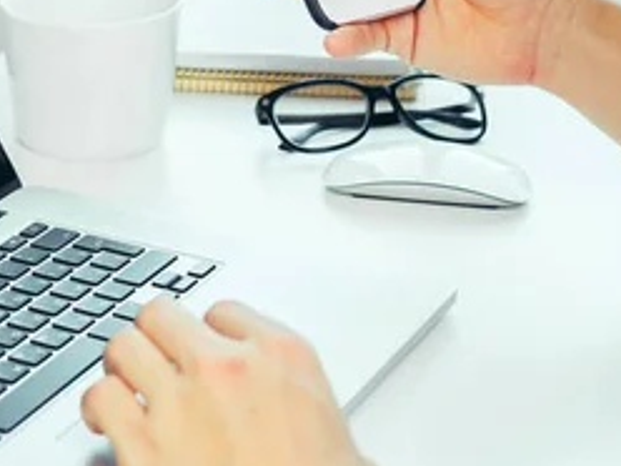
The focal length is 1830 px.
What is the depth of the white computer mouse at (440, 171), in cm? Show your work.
Opposite edges: (327, 166), (529, 184)
Actual size ≈ 11.0 cm
Size in pixels = sqrt((529 - 327)^2 + (184 - 166)^2) = 203 px
Distance = focal length * actual size / size in pixels = 1830 * 11.0 / 203 = 99.2 cm
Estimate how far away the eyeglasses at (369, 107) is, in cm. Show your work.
Opposite edges: (256, 117), (485, 104)
Actual size ≈ 13.9 cm
Size in pixels = sqrt((485 - 256)^2 + (117 - 104)^2) = 229 px
Distance = focal length * actual size / size in pixels = 1830 * 13.9 / 229 = 111.1 cm
